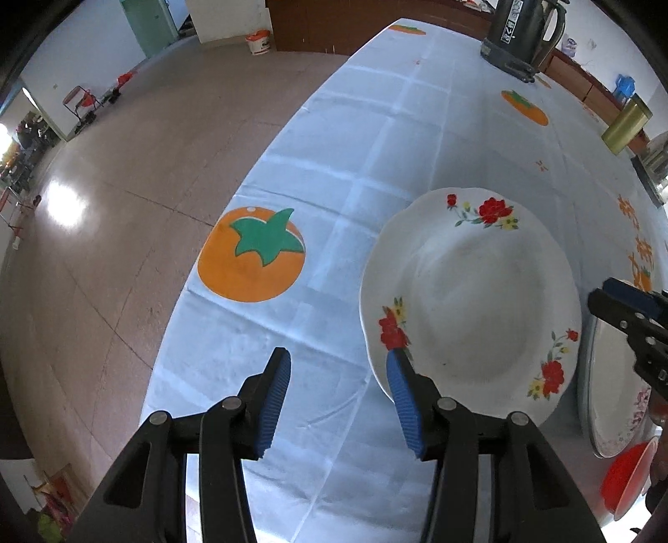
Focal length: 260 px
Prompt: Ranking the spot at pixel (542, 250) and the spot at pixel (249, 82) by distance from the camera, which comes out farther?
Response: the spot at pixel (249, 82)

Prompt: Ranking the spot at pixel (195, 328) and the spot at pixel (135, 416) by distance from the camera, which comes out farther?
Response: the spot at pixel (135, 416)

Prompt: Ranking the spot at pixel (125, 275) and the spot at pixel (331, 468) by distance from the camera, which comes out farther?
Response: the spot at pixel (125, 275)

